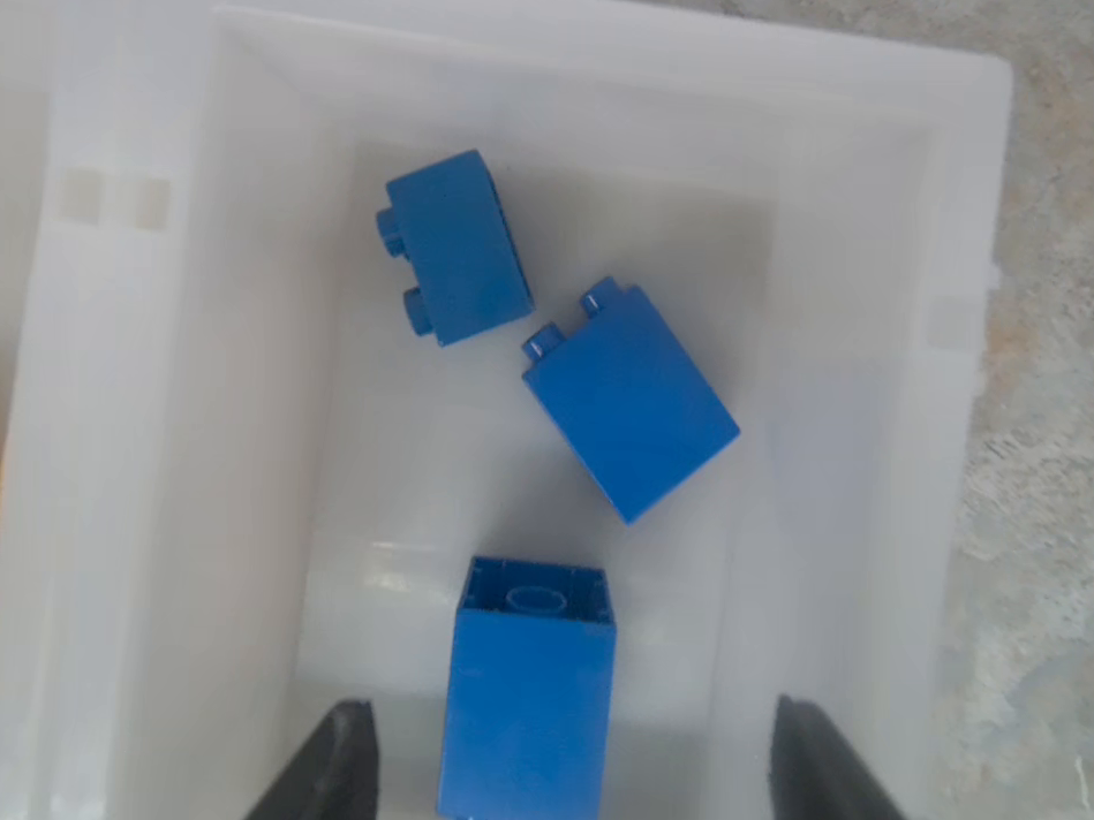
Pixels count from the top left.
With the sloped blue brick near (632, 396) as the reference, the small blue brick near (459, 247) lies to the left in the picture.
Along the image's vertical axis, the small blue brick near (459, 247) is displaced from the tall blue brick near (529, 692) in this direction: up.
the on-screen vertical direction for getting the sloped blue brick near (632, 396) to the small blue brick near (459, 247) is up
